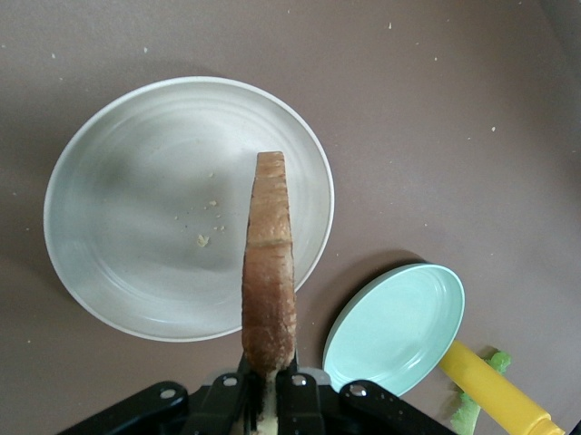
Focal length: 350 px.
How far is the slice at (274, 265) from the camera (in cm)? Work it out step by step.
True size ~ 1.7 cm
Opposite edges: (244, 265), (292, 265)
Size in the image = 292 - 244 = 48 px
Depth = focal length * true size / size in the image = 350 * 1.7 / 48 = 12.4 cm
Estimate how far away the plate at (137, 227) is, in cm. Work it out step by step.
True size ~ 19.1 cm
Opposite edges: (67, 290), (307, 125)
Size in the image = sqrt((307 - 67)**2 + (290 - 125)**2) = 291 px
Depth = focal length * true size / size in the image = 350 * 19.1 / 291 = 23.0 cm
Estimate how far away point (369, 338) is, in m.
0.412
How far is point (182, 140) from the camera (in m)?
0.234
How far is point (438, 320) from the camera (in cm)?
44.7
